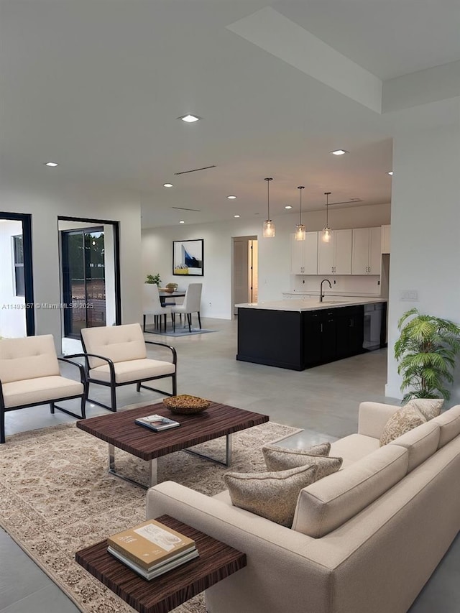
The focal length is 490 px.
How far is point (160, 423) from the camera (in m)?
3.273
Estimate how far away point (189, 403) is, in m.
3.520
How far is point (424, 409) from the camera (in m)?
2.674
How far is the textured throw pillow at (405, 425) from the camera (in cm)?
250.0
